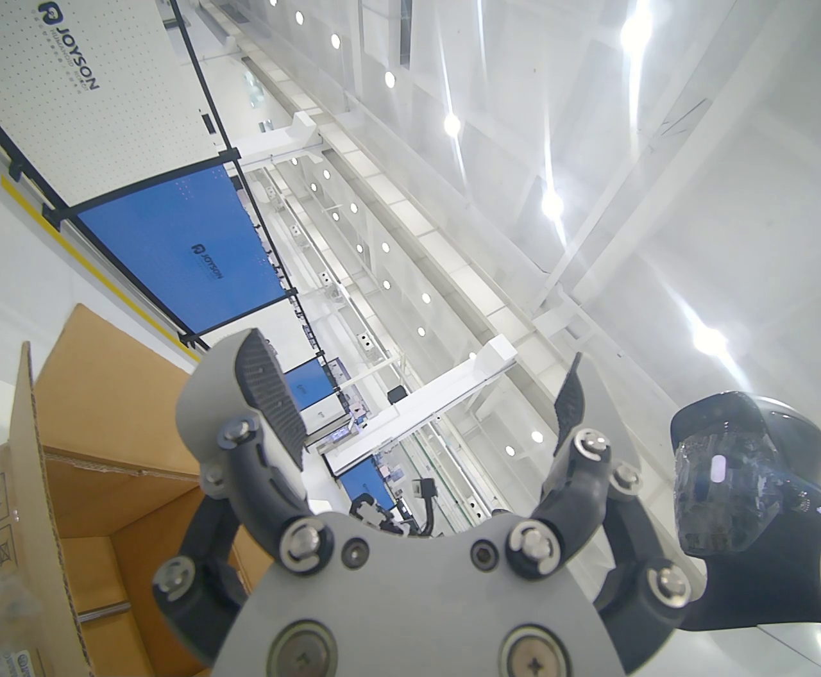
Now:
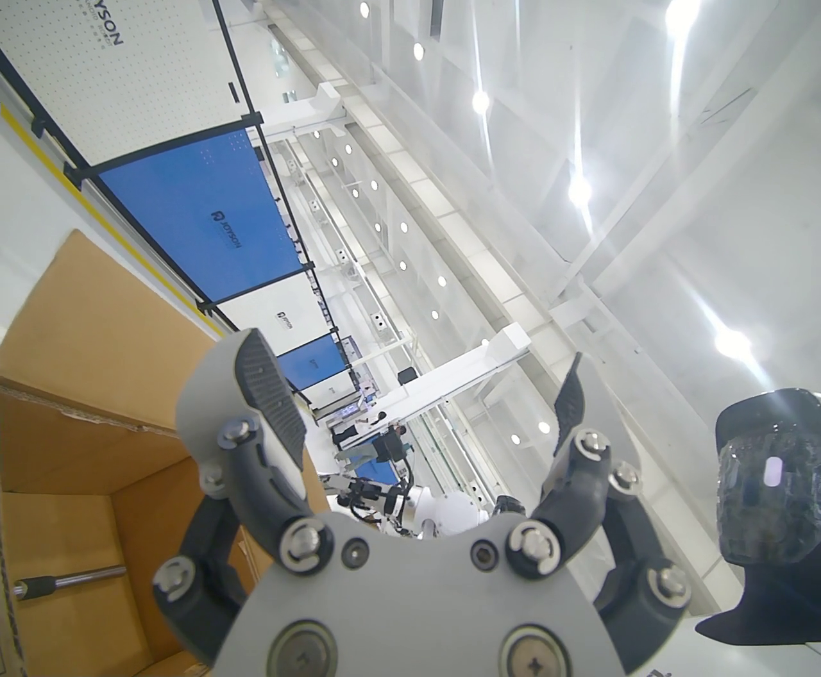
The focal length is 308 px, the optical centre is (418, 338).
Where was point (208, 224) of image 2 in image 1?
[188, 257]
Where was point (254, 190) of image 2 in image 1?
[235, 221]
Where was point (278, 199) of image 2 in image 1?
[258, 226]
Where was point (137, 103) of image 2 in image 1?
[115, 144]
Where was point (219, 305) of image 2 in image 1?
[202, 336]
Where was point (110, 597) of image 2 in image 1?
[117, 632]
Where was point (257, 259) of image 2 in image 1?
[240, 288]
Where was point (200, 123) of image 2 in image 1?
[179, 161]
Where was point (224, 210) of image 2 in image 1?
[204, 243]
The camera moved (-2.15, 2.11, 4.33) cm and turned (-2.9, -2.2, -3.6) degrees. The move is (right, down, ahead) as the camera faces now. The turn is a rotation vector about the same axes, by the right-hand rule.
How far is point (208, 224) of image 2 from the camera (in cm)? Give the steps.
Same point in image 1: (188, 257)
Lens distortion: too large to triangulate
Depth ≈ 220.0 cm
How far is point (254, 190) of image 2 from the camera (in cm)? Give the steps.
Same point in image 1: (235, 221)
Lens distortion: small
Without the rotation = (235, 221) rotated by (2.9, 2.2, 3.6) degrees = (255, 195)
Parallax in y = 195 - 190 = 5 px, too small to triangulate
Depth ≈ 216.5 cm
